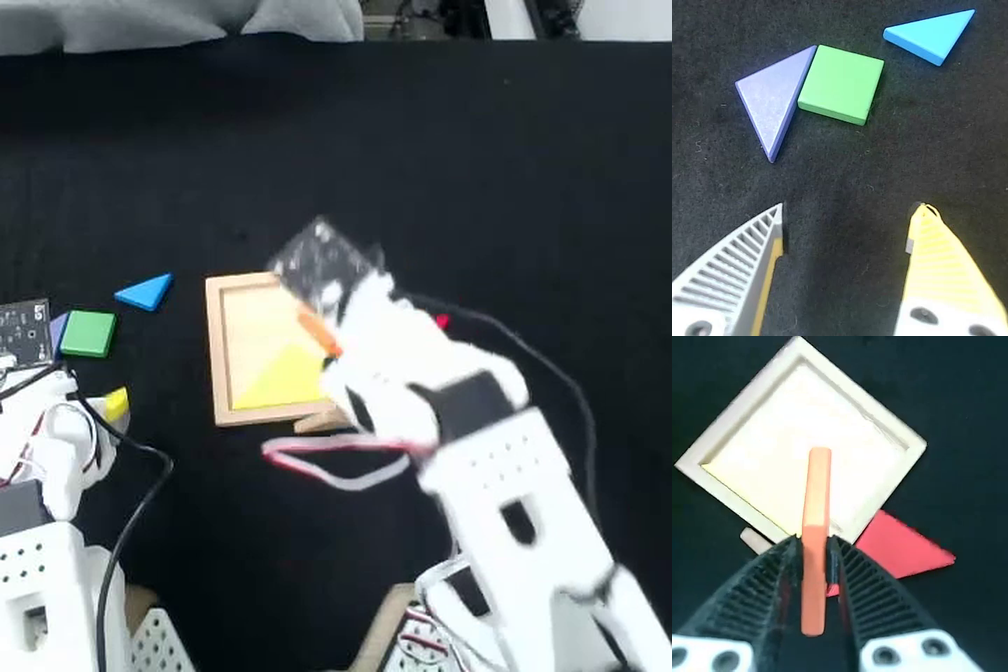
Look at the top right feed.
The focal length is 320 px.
Q1. How wide does the green square located at (840, 83) measure (millimetres)? Roughly is fine. Just the number.
A1. 36

Q2. How far does the green square located at (840, 83) lie from the point of view of this shot (millimetres)? Roughly is fine. Just the number.
A2. 167

